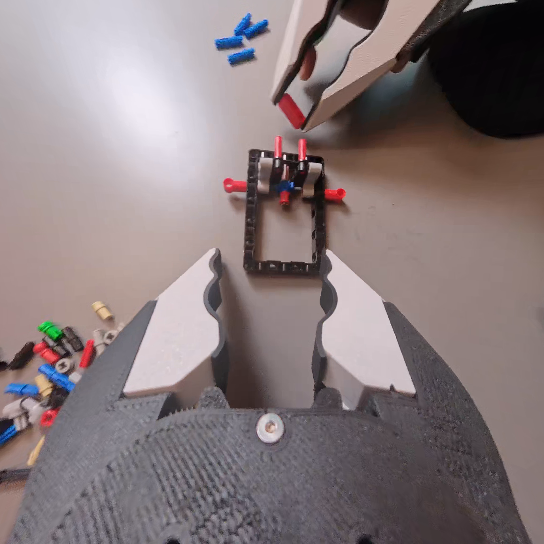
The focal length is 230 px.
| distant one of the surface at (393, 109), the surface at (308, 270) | the surface at (393, 109) |
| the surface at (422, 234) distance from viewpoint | 0.18 metres |
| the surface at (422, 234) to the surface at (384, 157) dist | 0.07 metres |
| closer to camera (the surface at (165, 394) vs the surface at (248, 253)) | the surface at (165, 394) |
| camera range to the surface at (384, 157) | 0.19 metres |
